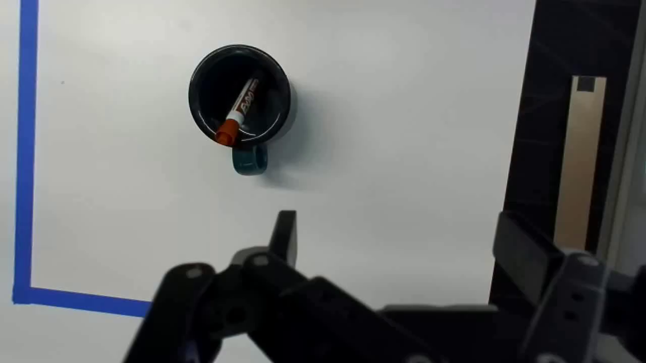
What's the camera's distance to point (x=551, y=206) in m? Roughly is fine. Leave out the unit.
1.27

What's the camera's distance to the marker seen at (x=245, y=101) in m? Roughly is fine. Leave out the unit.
0.39

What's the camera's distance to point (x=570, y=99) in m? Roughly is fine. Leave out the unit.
1.22

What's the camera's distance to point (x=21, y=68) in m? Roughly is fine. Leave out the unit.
0.47

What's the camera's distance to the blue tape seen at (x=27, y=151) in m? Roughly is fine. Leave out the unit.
0.48

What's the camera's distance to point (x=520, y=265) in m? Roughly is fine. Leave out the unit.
0.14

